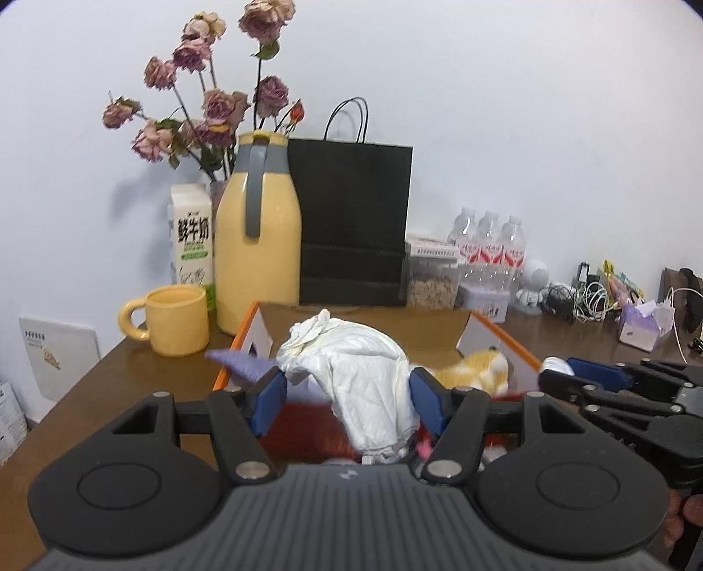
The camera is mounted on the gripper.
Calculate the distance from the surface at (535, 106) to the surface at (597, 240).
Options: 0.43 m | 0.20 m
0.43 m
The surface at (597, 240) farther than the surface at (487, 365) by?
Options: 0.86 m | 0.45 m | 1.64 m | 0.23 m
0.45 m
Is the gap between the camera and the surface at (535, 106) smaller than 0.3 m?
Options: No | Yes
No
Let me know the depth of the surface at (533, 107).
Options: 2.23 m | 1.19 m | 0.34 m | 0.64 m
0.64 m
